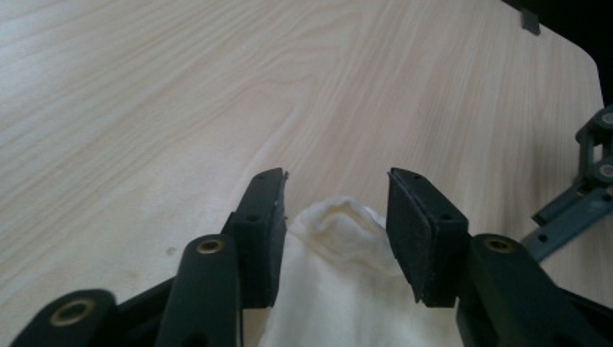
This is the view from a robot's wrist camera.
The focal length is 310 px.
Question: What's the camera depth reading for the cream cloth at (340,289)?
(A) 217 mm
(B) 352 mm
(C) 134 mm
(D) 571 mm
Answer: C

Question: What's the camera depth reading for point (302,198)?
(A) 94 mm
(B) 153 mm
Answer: B

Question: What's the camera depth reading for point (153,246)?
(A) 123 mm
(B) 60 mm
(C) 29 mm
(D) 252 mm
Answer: A

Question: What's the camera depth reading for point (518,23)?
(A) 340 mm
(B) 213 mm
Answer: A

